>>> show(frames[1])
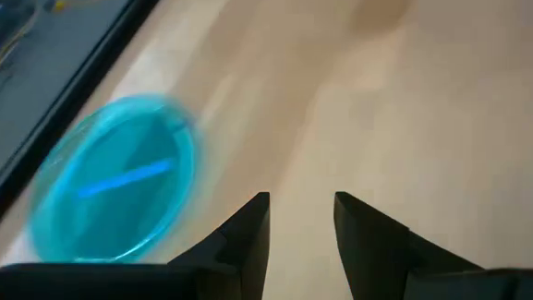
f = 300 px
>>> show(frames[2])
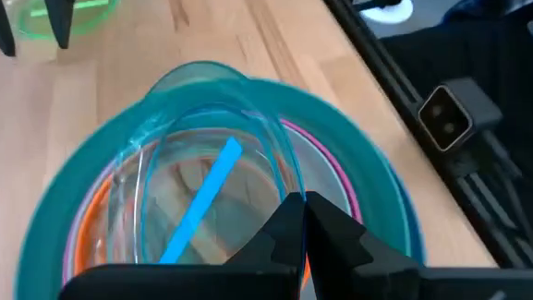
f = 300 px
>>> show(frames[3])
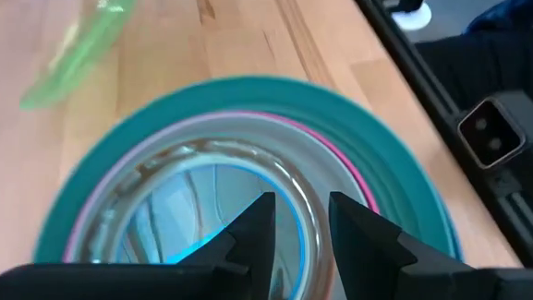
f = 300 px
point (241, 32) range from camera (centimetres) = 34
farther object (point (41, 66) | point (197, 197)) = point (41, 66)
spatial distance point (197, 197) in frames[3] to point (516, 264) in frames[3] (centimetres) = 24
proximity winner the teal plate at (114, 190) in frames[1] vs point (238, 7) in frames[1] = teal plate at (114, 190) in frames[1]
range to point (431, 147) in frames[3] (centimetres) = 26
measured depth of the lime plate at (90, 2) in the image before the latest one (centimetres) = 40
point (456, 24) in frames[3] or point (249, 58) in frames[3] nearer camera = point (249, 58) in frames[3]
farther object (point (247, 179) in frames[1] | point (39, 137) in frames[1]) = point (39, 137) in frames[1]
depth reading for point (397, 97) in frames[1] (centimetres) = 22
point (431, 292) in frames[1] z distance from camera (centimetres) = 5
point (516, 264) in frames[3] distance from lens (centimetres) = 21
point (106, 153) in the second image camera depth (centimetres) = 24
